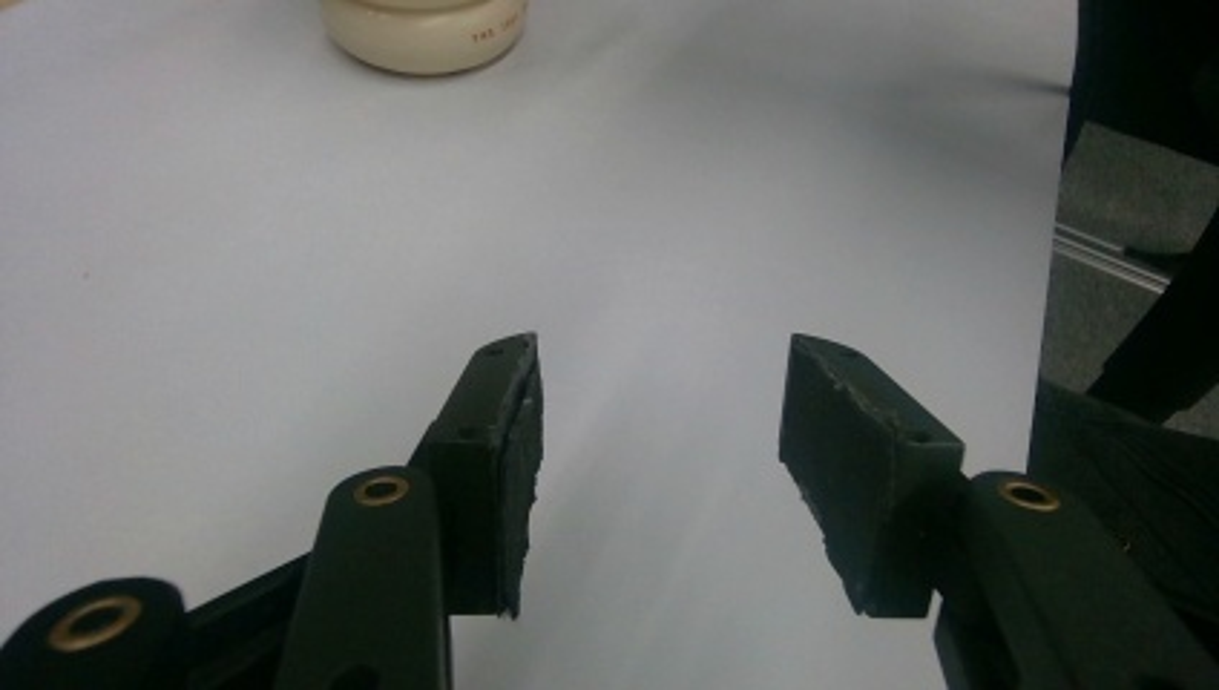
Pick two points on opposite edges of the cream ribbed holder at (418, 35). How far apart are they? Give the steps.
Real size ≈ 8.8 cm
Edge pixels: (332, 37), (518, 37)
Size in the image = 518 - 332 = 186 px
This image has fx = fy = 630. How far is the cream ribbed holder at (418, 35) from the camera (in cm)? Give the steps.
Depth = focal length × real size / size in the image = 630 × 8.8 / 186 = 29.8 cm
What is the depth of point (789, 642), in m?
0.176
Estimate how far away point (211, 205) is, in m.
0.247
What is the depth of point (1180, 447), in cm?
33.0
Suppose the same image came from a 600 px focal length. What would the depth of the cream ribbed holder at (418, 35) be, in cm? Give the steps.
Depth = focal length × real size / size in the image = 600 × 8.8 / 186 = 28.4 cm
